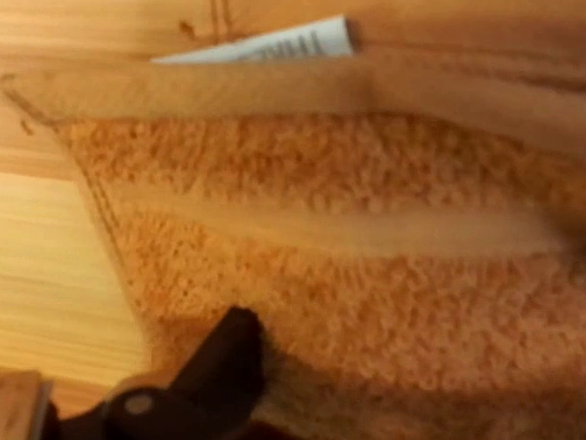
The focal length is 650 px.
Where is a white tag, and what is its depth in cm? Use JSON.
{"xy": [318, 38], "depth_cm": 12.6}
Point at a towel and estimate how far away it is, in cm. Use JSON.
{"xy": [472, 228], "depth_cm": 13.3}
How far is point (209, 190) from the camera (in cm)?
14.3
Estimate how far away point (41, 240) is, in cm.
16.6
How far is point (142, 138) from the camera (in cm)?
14.3
